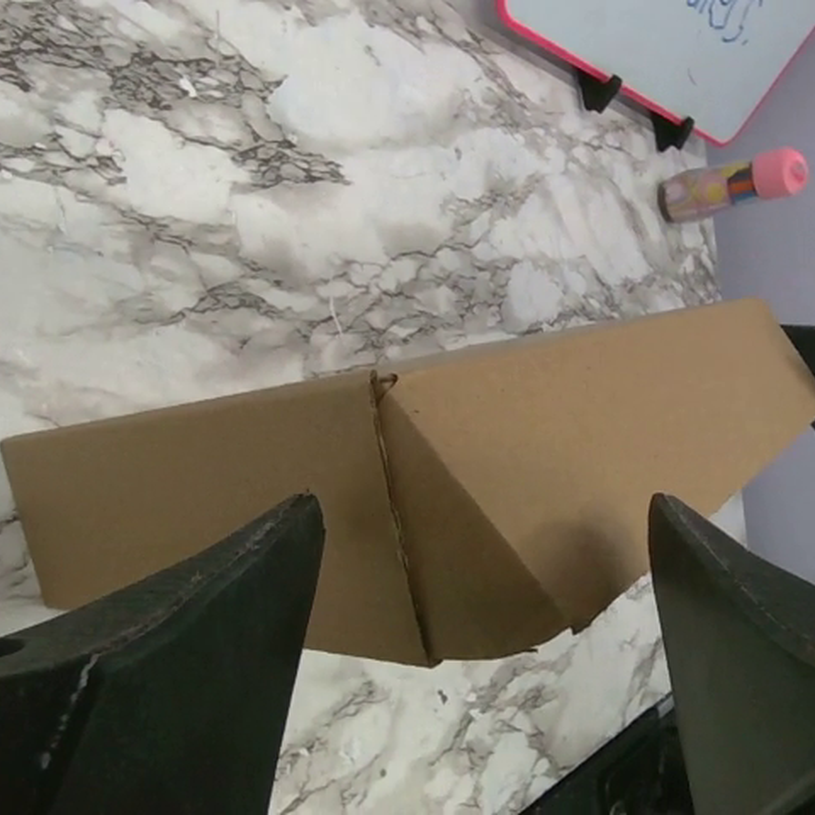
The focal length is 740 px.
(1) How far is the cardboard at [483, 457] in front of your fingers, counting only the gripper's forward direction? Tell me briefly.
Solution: Something like 10 millimetres.
